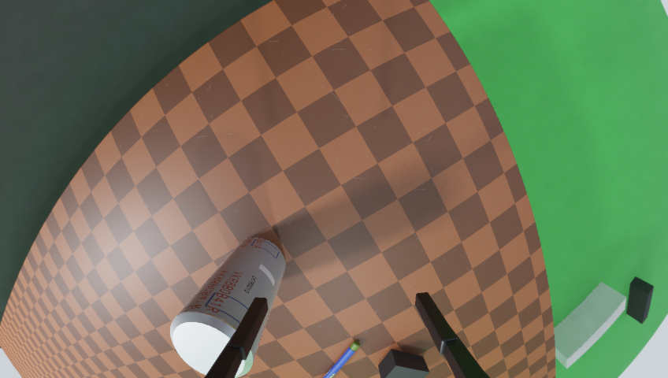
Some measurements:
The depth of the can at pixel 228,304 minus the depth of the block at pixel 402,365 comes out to -0.11 metres.
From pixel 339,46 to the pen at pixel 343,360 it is 0.33 metres.
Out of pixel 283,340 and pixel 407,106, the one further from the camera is pixel 283,340.
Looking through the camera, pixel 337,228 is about 0.25 metres away.
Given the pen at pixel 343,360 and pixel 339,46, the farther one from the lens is the pen at pixel 343,360.
